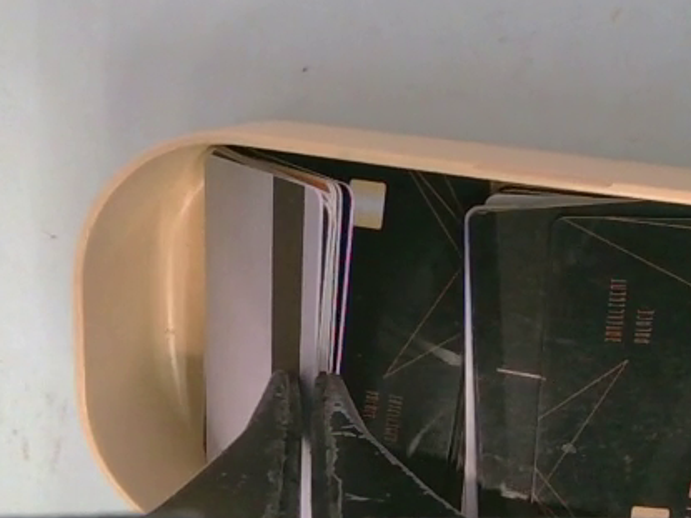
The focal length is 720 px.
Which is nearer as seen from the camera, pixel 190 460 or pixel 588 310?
pixel 588 310

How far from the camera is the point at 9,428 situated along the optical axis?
22.6cm

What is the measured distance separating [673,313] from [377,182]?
0.231 feet

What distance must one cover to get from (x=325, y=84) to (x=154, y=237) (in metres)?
0.059

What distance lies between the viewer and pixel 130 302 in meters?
0.182

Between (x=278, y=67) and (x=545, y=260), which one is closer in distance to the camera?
(x=545, y=260)

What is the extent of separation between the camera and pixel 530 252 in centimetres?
16.0

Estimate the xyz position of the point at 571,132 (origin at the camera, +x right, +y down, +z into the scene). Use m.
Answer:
(0.053, -0.029, 0.171)

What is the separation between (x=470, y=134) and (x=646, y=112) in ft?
0.130

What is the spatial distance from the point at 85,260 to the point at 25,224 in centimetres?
5.6

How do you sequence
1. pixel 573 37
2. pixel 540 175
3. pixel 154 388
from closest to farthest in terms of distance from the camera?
pixel 540 175
pixel 573 37
pixel 154 388

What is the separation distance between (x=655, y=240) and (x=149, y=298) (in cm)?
12.4

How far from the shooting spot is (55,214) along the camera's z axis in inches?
7.95

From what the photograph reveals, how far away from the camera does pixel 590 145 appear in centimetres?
17.1

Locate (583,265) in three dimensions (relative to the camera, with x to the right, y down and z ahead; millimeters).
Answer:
(52, 2, 158)

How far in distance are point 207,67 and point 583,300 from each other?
0.107 metres

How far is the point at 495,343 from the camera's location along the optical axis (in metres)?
0.164

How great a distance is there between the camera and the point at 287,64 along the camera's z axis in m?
0.179

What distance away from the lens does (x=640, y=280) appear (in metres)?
0.157

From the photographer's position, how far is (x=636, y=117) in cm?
16.8

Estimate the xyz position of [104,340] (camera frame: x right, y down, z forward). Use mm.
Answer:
(-59, 20, 172)

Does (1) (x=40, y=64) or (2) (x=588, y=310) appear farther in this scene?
(1) (x=40, y=64)

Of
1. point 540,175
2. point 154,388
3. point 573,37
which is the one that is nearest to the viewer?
point 540,175
